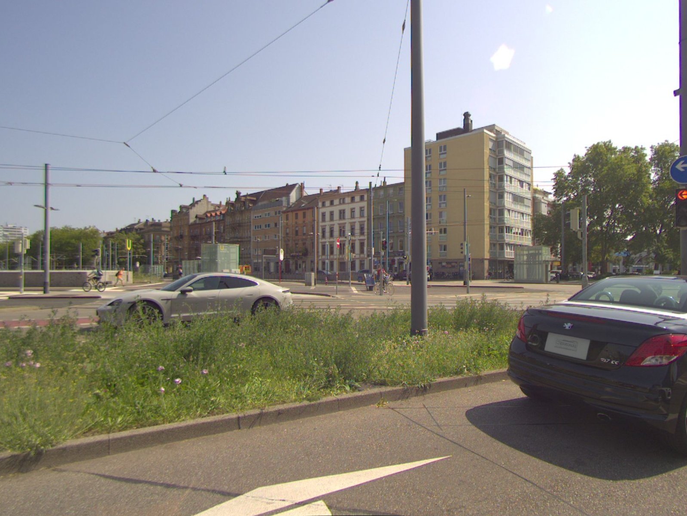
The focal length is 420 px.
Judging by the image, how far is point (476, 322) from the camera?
8.36 metres

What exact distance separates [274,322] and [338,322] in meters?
1.08

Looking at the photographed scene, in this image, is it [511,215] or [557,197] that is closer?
[557,197]

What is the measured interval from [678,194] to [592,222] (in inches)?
520

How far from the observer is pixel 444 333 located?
22.3 ft

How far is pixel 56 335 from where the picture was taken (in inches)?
210

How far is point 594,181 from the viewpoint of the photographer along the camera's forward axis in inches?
2322

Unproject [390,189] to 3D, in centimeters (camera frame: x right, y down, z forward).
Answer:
(885, -1227, 7924)

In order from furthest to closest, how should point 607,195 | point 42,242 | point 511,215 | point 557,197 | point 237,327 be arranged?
point 511,215
point 557,197
point 607,195
point 42,242
point 237,327

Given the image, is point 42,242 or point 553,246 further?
point 553,246

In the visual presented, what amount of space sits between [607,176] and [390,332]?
195 feet

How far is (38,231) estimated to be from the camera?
24.8m

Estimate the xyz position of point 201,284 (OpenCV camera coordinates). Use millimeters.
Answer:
(-3600, 642, 10879)

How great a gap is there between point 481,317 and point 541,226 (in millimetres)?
63176

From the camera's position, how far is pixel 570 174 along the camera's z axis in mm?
65178

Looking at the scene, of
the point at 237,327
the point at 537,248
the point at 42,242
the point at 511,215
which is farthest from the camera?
the point at 511,215

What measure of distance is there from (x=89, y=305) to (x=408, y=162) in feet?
46.3

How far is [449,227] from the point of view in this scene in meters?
69.6

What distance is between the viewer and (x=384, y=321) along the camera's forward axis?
287 inches

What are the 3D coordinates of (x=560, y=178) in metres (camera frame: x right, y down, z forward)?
(35.57, -12.48, 67.69)

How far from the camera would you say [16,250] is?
2641 cm

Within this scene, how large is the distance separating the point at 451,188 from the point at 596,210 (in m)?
21.6

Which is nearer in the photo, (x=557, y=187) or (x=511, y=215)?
(x=557, y=187)
